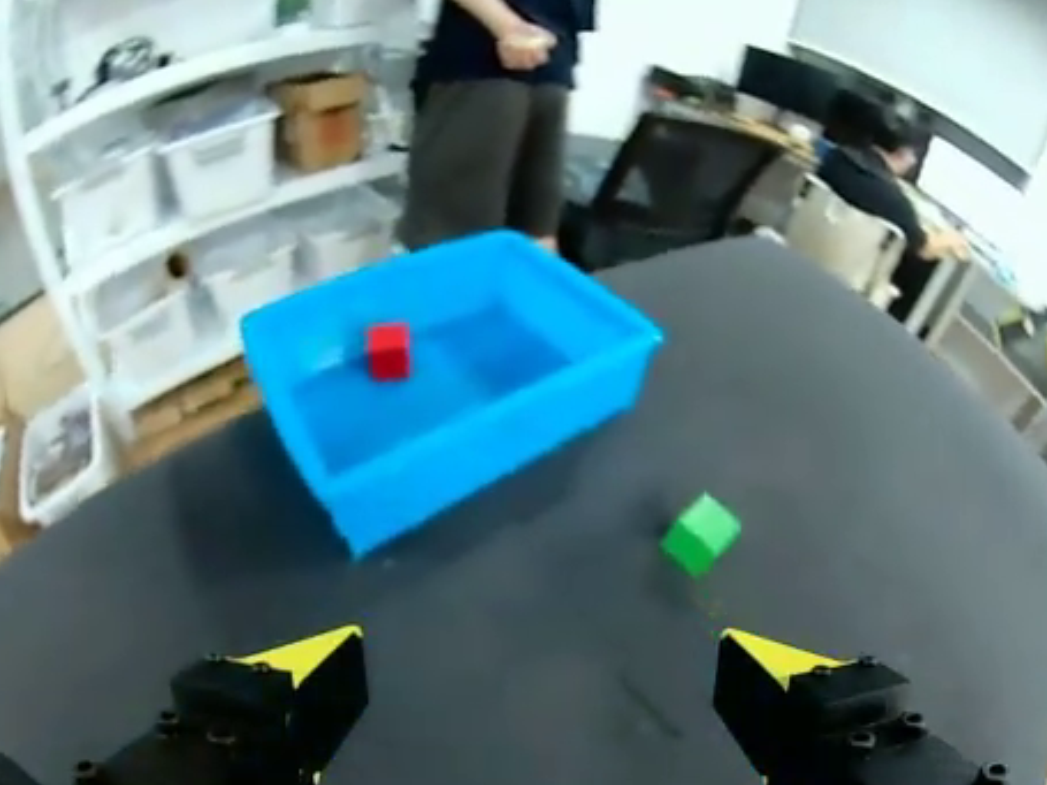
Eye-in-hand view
Q1. Looking at the green cube @ (707,528), how wide is it?
A) 82 mm
B) 168 mm
C) 40 mm
A1. C

Q2. Depth of the blue plastic box from the viewer?
A) 374 mm
B) 206 mm
A2. A

